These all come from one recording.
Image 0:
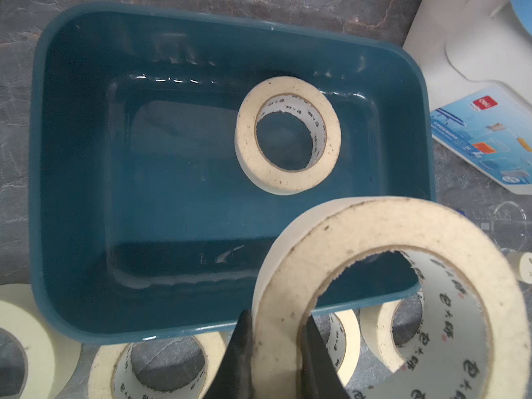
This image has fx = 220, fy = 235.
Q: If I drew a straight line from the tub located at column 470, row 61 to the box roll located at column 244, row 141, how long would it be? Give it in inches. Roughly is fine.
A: They're about 9 in apart.
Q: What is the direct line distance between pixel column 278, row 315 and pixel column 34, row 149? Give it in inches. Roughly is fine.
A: My estimate is 8 in.
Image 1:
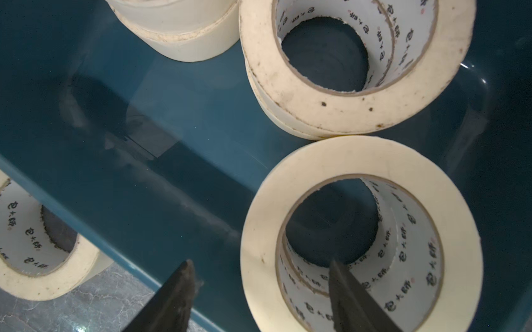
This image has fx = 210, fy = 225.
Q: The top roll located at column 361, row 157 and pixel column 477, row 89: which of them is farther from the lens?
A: Pixel column 477, row 89 is the farther one.
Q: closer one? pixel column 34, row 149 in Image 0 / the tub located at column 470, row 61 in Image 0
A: It looks like pixel column 34, row 149 in Image 0 is nearer.
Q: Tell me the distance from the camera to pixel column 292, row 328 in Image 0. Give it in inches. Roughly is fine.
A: It's 3 in away.
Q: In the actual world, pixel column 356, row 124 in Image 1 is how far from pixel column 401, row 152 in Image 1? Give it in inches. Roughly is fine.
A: roughly 1 in
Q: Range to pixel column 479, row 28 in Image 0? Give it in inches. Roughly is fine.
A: The depth is 7 in.
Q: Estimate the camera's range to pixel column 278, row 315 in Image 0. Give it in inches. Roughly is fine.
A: That's 3 in.
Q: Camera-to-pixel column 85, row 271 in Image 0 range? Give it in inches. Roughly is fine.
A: 8 in from the camera.
